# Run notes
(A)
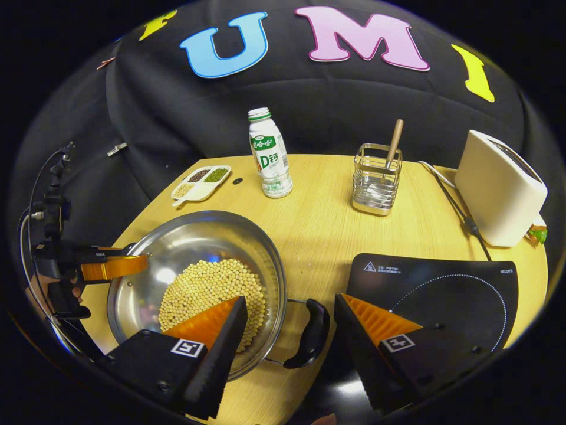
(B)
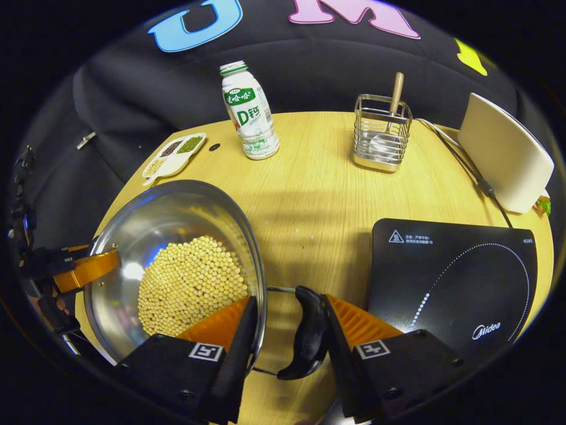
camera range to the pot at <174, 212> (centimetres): 19.6
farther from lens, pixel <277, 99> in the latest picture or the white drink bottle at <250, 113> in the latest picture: pixel <277, 99> in the latest picture
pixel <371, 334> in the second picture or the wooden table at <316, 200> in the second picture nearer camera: pixel <371, 334> in the second picture
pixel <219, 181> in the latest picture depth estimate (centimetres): 30.3
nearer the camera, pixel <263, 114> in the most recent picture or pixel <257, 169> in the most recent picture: pixel <263, 114> in the most recent picture
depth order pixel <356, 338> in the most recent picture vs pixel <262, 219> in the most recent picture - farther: pixel <262, 219> in the most recent picture
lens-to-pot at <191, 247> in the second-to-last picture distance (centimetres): 25.8
